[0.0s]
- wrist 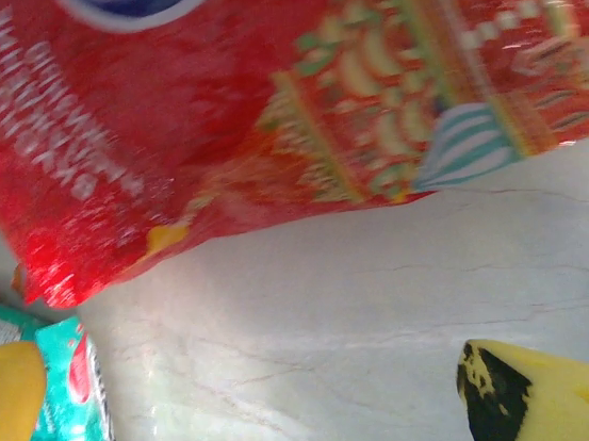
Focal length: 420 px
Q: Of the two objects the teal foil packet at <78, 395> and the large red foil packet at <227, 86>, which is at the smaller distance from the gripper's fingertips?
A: the large red foil packet
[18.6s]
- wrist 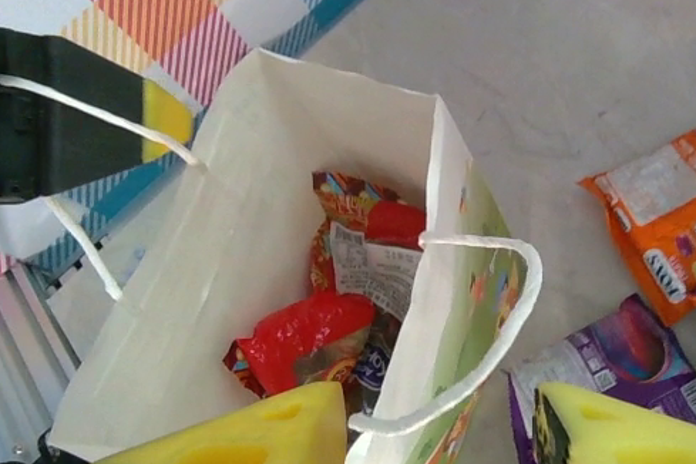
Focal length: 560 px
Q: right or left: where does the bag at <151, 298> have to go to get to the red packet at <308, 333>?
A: right
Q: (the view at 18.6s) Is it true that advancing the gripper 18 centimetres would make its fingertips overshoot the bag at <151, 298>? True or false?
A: true
